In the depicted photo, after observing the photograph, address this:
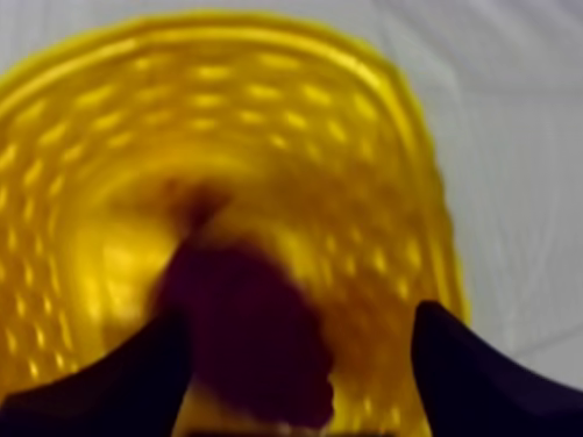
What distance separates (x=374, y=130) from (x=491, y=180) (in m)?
0.130

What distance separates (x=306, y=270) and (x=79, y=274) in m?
0.119

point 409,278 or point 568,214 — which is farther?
point 568,214

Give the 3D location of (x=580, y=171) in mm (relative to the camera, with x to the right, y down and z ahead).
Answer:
(209, -35, 279)

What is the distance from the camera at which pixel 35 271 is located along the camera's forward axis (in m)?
0.175

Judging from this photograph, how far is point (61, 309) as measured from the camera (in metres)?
0.193

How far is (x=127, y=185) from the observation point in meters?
0.227

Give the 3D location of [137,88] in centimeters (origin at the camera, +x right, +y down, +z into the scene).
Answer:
(-6.4, -5.3, 17.4)

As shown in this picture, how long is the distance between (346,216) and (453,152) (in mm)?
99

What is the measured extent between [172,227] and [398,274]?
0.117 m

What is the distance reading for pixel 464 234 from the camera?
0.841 feet

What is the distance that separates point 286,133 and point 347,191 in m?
0.041

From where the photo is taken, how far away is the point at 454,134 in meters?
0.266

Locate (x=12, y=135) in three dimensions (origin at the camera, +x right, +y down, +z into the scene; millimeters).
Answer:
(-106, -31, 145)

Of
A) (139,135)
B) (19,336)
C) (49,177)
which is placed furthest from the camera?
(139,135)

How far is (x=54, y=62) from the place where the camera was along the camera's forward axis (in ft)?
0.446

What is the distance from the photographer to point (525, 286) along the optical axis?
258mm

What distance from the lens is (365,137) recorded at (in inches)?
7.12

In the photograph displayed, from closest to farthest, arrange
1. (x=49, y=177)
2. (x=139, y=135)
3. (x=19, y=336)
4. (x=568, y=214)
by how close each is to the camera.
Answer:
(x=19, y=336) < (x=49, y=177) < (x=139, y=135) < (x=568, y=214)

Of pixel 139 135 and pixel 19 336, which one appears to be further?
pixel 139 135

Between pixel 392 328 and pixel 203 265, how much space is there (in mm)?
98

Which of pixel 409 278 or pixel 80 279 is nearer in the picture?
pixel 409 278

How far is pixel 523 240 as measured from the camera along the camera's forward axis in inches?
10.33
